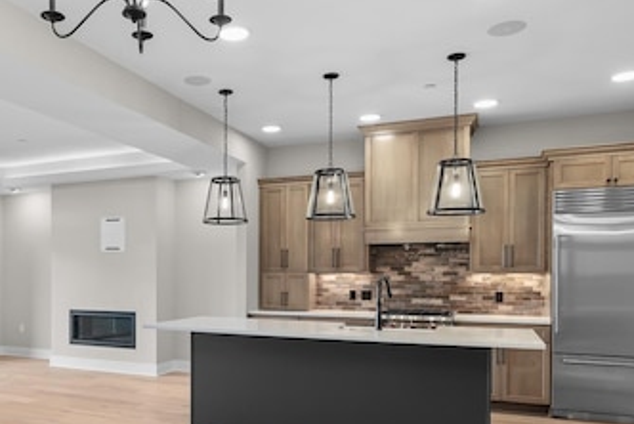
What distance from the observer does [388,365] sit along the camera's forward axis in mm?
4174

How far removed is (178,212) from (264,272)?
163 cm

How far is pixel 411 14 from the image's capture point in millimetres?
3838

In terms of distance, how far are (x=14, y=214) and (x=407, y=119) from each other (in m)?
6.20

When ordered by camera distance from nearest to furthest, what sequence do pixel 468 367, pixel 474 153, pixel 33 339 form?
pixel 468 367 < pixel 474 153 < pixel 33 339

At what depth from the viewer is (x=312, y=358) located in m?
4.37

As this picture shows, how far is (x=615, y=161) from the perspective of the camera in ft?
18.6

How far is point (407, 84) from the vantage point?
5152mm

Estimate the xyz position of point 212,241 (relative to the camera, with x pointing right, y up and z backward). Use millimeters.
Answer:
(-1351, -385, -7410)

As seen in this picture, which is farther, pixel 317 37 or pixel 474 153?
pixel 474 153

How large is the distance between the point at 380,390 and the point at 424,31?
95.4 inches

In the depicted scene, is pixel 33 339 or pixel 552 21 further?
pixel 33 339

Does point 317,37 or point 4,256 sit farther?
point 4,256

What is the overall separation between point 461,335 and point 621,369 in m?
2.06

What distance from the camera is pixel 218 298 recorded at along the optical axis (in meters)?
7.36

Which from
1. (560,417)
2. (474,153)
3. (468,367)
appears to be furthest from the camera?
(474,153)

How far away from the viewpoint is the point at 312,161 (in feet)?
23.5

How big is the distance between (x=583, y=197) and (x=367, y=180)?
6.30 ft

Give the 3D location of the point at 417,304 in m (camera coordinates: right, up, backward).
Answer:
(1.06, -1.03, -6.60)

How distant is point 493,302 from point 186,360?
385 cm

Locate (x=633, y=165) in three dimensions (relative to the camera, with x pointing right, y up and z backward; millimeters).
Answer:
(2636, 358, -5645)

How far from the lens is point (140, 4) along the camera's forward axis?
2.22m

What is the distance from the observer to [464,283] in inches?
259
